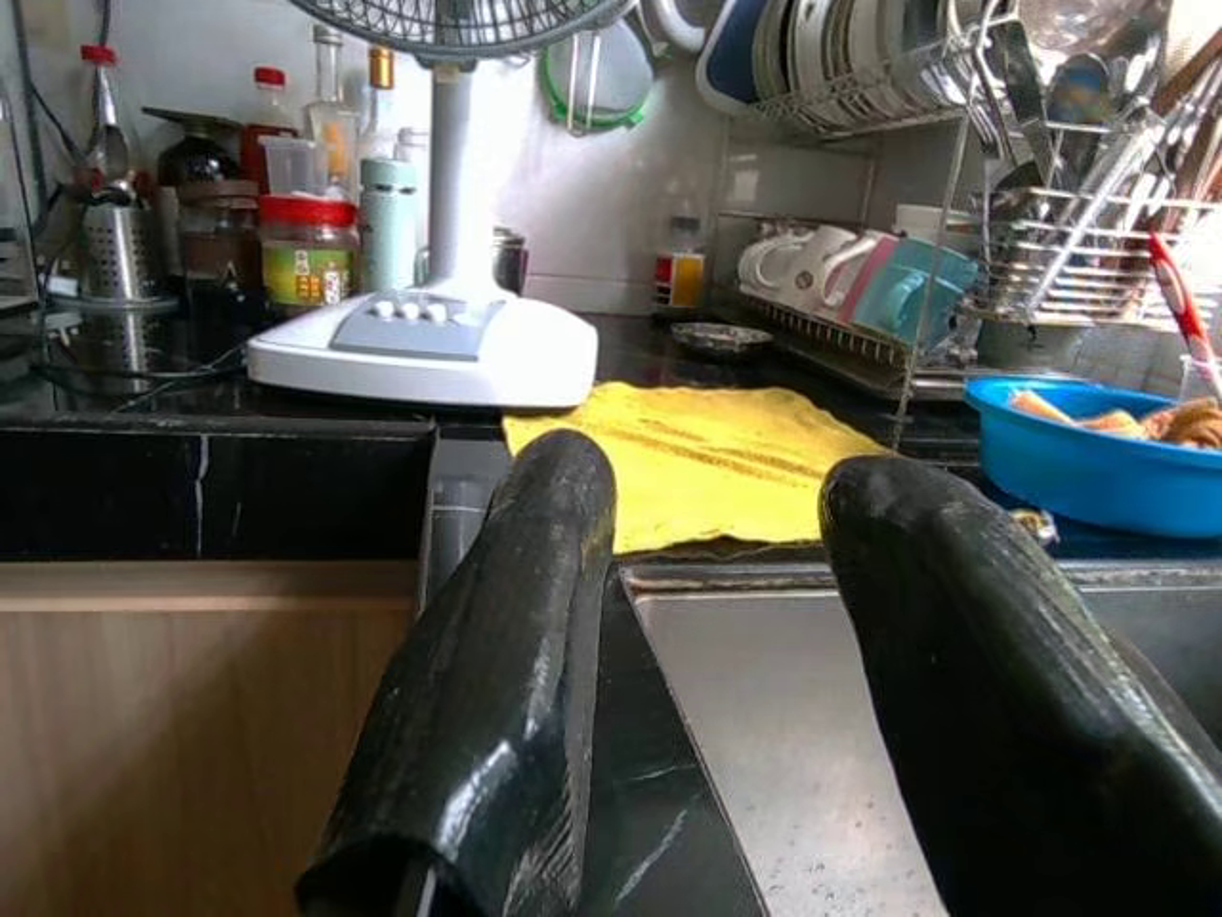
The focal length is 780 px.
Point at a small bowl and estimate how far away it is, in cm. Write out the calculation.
Pixel: (718, 342)
Endpoints: (676, 341), (770, 341)
Apparent span = 770 - 676 = 94 px
Real span ≈ 9.3 cm
Distance from the camera = focal length × real span / apparent span = 780 × 9.3 / 94 = 77.2 cm
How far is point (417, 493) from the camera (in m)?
0.496
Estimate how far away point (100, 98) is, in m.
0.777
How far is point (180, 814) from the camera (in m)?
0.534
